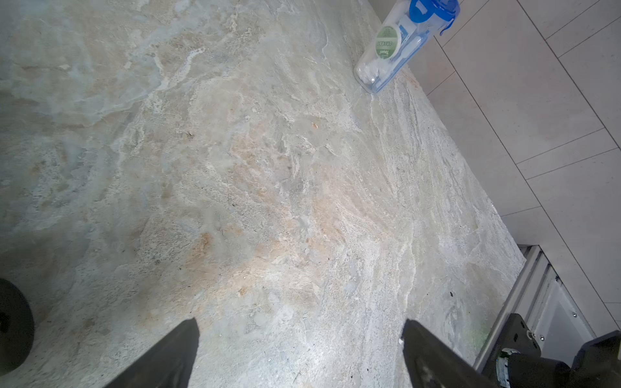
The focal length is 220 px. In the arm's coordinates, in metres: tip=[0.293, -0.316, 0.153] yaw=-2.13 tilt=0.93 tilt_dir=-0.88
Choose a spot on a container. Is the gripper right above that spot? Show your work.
Container: pixel (393, 50)
Going straight down, the gripper lands at: (242, 316)
Gap right in the image ≈ 0.187 m
Gap up in the image ≈ 0.355 m
Image right, in the arm's axes = (cos(yaw), sin(yaw)) = (cos(-2.13), sin(-2.13)) = (-0.531, -0.848)
Image up, in the arm's axes = (-sin(yaw), cos(yaw)) = (0.848, -0.531)
Move = gap right × image right + gap up × image up = 0.187 × (-0.531, -0.848) + 0.355 × (0.848, -0.531) = (0.202, -0.347) m
Goal = tip + move = (0.293, -0.316) + (0.202, -0.347) = (0.495, -0.663) m
Length of the move = √(0.202² + (-0.347)²) = 0.402 m
Lined up (within 0.02 m)? 0.402 ≥ 0.02, so no
